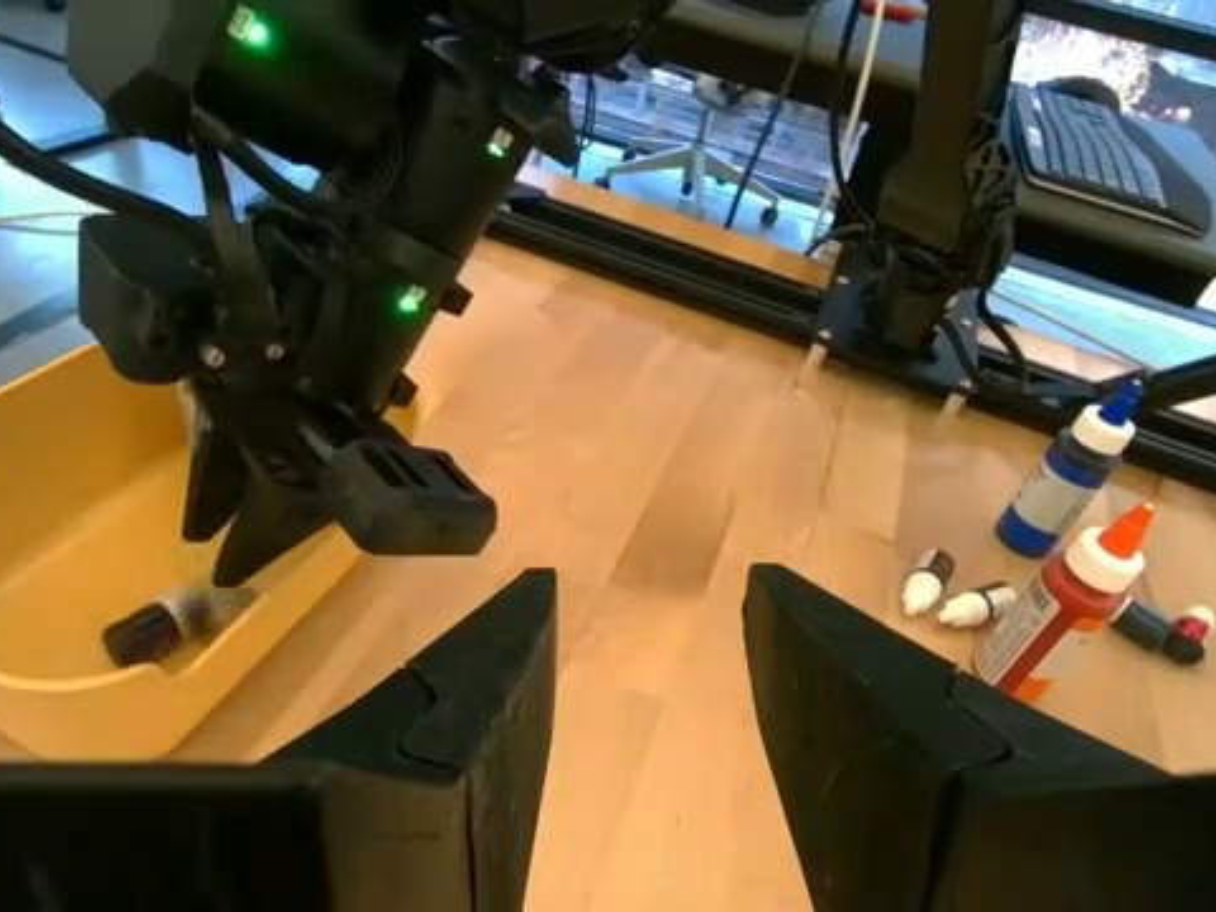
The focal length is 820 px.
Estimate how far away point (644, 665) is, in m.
0.380
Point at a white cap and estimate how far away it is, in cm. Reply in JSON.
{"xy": [1100, 434], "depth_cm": 44.1}
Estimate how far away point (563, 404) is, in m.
0.524
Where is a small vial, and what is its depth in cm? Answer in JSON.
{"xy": [933, 568], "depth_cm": 44.8}
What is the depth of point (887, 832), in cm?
6.8
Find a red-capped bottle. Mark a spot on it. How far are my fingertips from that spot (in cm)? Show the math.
Where the fingertips would meet: pixel (658, 606), depth ≈ 11.0 cm
Red-capped bottle: pixel (1072, 596), depth ≈ 36.0 cm
Ahead = object depth - fingertip depth = 36.0 - 11.0 = 25.0 cm
Right of the fingertips ≈ 20.7 cm
Down from the fingertips ≈ 4.0 cm
Straight-line distance = √(ahead² + right² + down²) = √(25.0² + 20.7² + 4.0²) = 32.7 cm
